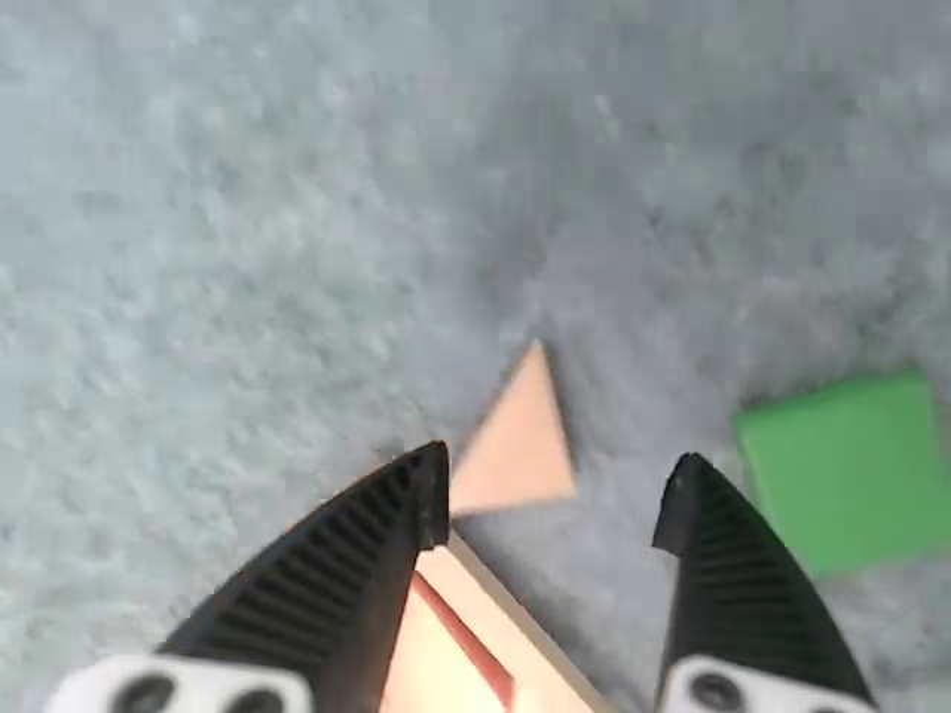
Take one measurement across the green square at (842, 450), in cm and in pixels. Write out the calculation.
Actual size ≈ 3.8 cm
Endpoints: (827, 389), (871, 563)
Size in pixels = √((871 − 827)² + (563 − 389)²) = 179 px
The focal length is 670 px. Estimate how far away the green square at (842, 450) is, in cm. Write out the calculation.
Distance from the camera = focal length × actual size ÷ size in pixels = 670 × 3.8 ÷ 179 = 14.2 cm
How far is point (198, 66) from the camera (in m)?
0.15
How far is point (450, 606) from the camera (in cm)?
15.9
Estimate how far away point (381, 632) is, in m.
0.10
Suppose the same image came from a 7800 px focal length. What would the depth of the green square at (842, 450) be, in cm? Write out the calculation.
Distance from the camera = focal length × actual size ÷ size in pixels = 7800 × 3.8 ÷ 179 = 165.6 cm
